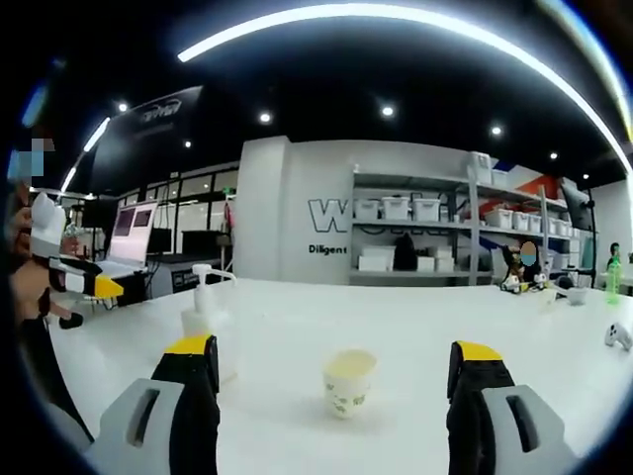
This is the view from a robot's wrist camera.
Q1. Pixel <399, 358> — depth?
A1. 15 in

Q2. how far between pixel <276, 263> and pixel <399, 358>
A2. 106 in

Q3. Camera-to-pixel <292, 216> range?
A3. 124 in

Q4. Let me know the depth of pixel <276, 263>.
A4. 114 in

Q5. What depth does the camera see pixel <165, 335> at?
A5. 14 in

Q6. In terms of distance to the camera, which is greater: pixel <320, 329> or pixel <380, 289>?
A6. pixel <380, 289>

Q7. Range to pixel <350, 383>?
A7. 8 in

